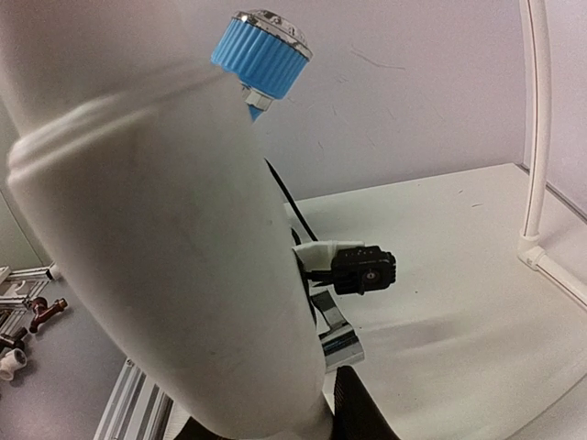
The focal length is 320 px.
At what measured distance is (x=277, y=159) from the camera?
70.5cm

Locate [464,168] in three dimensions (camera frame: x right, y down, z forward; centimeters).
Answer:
(43.6, -12.9, 68.8)

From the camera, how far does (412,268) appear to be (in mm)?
454

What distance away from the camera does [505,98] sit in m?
0.590

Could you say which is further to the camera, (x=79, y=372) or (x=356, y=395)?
(x=79, y=372)

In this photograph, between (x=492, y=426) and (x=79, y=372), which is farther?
(x=79, y=372)

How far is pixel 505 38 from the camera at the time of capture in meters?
0.516

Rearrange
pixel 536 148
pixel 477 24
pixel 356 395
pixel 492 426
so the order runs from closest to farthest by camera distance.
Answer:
pixel 356 395 < pixel 492 426 < pixel 536 148 < pixel 477 24

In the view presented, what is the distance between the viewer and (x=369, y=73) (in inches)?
23.46

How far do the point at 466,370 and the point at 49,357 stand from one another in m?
0.665

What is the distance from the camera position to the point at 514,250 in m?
0.414

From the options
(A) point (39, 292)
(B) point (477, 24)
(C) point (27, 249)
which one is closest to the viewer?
(B) point (477, 24)

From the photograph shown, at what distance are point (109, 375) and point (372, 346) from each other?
38.3 centimetres

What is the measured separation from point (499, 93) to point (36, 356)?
1144 mm

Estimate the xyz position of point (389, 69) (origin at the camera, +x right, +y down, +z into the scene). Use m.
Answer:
(0.213, -0.317, 0.587)

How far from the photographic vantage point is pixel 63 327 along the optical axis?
50.3 centimetres

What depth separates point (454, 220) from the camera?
0.525 m

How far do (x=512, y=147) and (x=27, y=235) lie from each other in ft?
7.108

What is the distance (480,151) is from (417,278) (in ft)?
1.450

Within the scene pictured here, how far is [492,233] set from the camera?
46.5cm

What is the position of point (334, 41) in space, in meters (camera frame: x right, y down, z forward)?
(0.095, -0.362, 0.566)

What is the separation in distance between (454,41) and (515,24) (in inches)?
7.09
